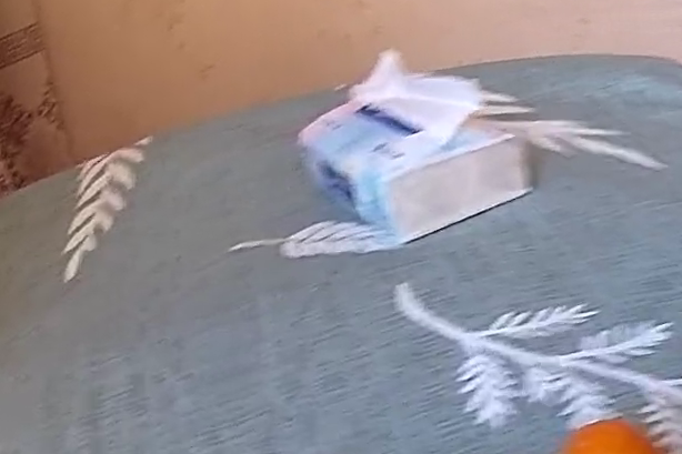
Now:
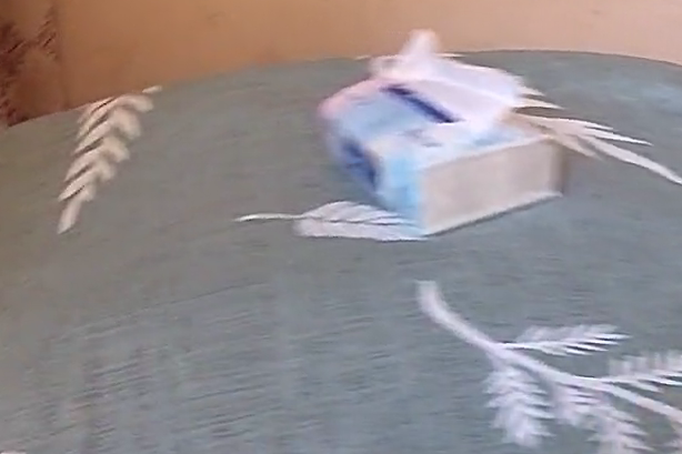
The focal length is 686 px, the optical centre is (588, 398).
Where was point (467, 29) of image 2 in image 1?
[453, 51]
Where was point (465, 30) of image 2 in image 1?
[452, 52]
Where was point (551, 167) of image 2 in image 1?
[520, 164]
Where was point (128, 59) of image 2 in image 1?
[130, 119]
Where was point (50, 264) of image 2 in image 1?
[57, 310]
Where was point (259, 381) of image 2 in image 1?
[246, 391]
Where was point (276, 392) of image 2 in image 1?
[261, 399]
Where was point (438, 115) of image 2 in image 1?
[404, 128]
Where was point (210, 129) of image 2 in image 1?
[200, 171]
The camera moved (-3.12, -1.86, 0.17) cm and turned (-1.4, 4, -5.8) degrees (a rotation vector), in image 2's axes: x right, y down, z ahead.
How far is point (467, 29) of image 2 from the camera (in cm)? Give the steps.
Match in image 1: (453, 51)
Lens distortion: too large to triangulate
Depth ≈ 102.8 cm
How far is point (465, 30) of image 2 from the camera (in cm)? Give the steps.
Match in image 1: (452, 52)
Lens distortion: too large to triangulate
Depth ≈ 102.9 cm
